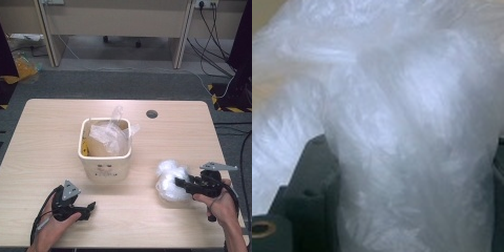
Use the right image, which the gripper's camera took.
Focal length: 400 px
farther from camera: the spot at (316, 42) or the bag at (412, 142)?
I'd go with the spot at (316, 42).
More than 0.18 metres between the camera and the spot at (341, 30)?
no
